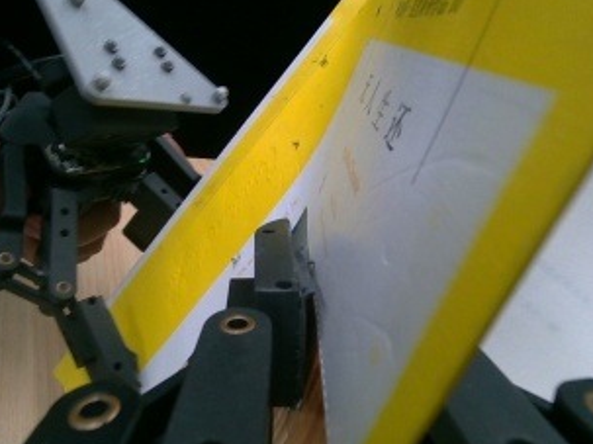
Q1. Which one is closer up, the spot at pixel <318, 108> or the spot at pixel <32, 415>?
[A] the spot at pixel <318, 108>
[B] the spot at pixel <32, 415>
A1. A

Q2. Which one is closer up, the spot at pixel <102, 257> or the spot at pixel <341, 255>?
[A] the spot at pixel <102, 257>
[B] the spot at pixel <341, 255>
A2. B

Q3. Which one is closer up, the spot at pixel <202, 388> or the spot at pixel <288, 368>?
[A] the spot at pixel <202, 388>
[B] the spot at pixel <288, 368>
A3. A

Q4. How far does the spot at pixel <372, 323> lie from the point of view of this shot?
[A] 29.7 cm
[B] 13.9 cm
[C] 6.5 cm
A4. C

